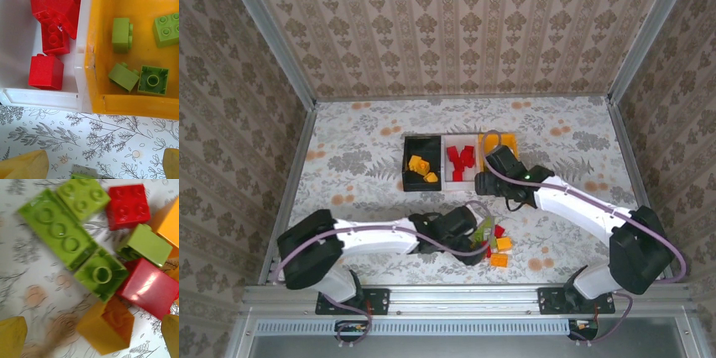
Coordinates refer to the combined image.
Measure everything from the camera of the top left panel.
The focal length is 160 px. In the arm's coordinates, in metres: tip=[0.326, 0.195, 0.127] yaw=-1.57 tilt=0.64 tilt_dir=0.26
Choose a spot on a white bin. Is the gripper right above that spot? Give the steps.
White bin: at (42, 95)
Going straight down, the gripper lands at: (120, 139)
Gap right in the image: about -0.086 m
Gap up in the image: about 0.053 m
Image right, in the arm's axes = (cos(yaw), sin(yaw)) = (cos(-1.57), sin(-1.57)) = (0.001, -1.000)
Image up, in the arm's axes = (-sin(yaw), cos(yaw)) = (1.000, 0.001)
Move = gap right * image right + gap up * image up = -0.086 * (0.001, -1.000) + 0.053 * (1.000, 0.001) = (0.053, 0.086) m
Target = tip + move = (0.326, 0.195) + (0.053, 0.086) = (0.379, 0.281) m
Distance to move = sqrt(0.053^2 + 0.086^2) = 0.101 m
Lined up (within 0.02 m)? 0.101 >= 0.02, so no
